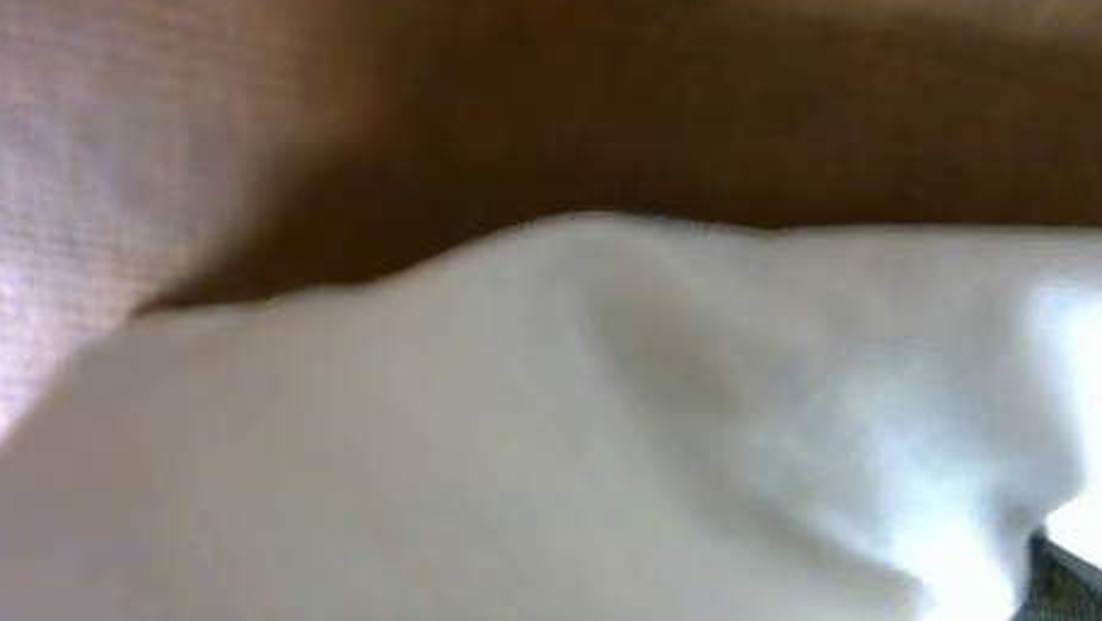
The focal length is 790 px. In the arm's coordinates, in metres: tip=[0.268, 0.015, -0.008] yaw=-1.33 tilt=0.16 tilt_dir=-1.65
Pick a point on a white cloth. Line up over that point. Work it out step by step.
White cloth: at (547, 489)
Going straight down, the gripper lands at: (648, 586)
Gap right in the picture ≈ -0.011 m
Gap up in the picture ≈ 0.017 m
Picture right, in the arm's axes = (cos(yaw), sin(yaw)) = (cos(-1.33), sin(-1.33)) = (0.238, -0.971)
Picture up, in the arm's axes = (-sin(yaw), cos(yaw)) = (0.971, 0.238)
Move = gap right * picture right + gap up * picture up = -0.011 * (0.238, -0.971) + 0.017 * (0.971, 0.238) = (0.014, 0.015) m
Target = tip + move = (0.268, 0.015) + (0.014, 0.015) = (0.282, 0.030) m
Distance to move = sqrt(0.014^2 + 0.015^2) = 0.021 m
Already lined up (within 0.02 m)? 0.021 >= 0.02, so no
